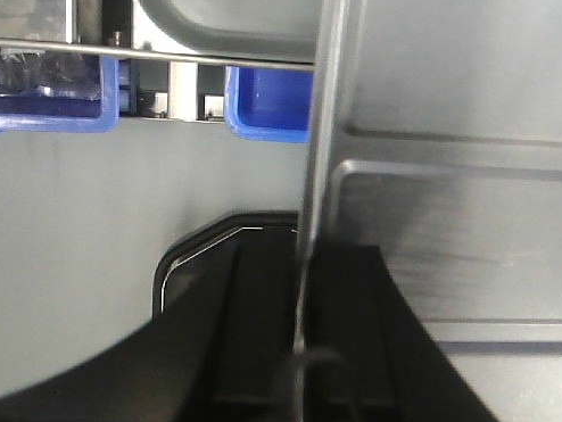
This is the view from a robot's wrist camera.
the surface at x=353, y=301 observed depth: 94 mm
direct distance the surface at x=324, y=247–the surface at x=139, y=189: 858 mm
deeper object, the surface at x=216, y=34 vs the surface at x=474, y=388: the surface at x=216, y=34
